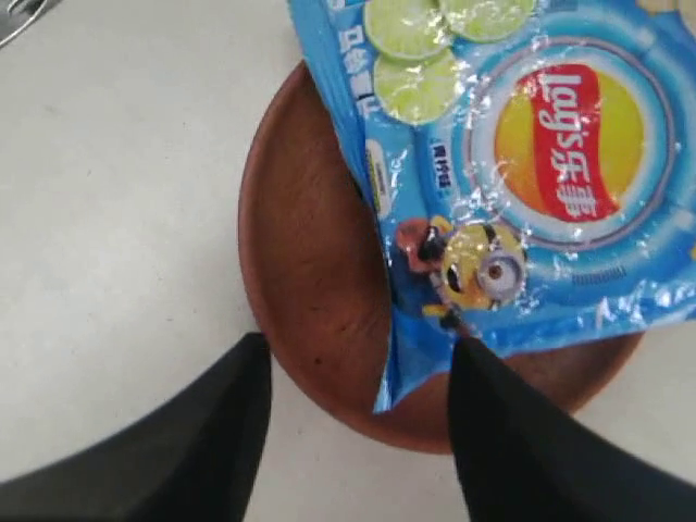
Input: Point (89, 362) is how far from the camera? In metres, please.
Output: 0.176 m
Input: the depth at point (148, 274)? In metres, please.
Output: 0.181 m
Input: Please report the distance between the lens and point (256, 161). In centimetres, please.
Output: 16.2 cm
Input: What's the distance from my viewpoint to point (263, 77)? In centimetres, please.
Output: 18.8 cm
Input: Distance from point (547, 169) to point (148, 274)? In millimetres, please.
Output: 129 mm
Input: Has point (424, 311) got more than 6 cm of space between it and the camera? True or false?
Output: true
